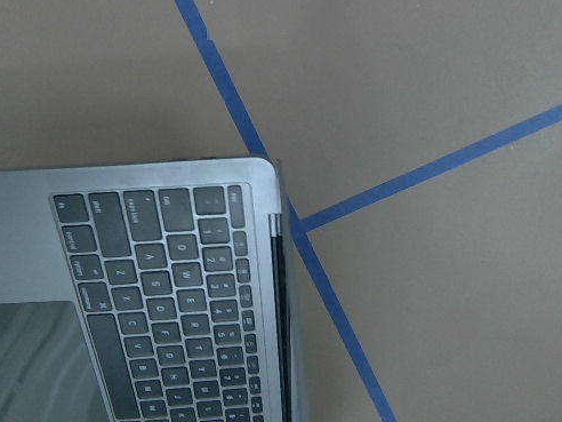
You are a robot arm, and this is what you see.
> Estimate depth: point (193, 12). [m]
approx. 0.303 m
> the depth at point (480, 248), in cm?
approx. 36.3 cm
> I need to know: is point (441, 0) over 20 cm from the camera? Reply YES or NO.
YES
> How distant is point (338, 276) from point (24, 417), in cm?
approx. 21.0 cm
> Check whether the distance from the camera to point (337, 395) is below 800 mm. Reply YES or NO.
YES
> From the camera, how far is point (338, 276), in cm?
approx. 36.5 cm
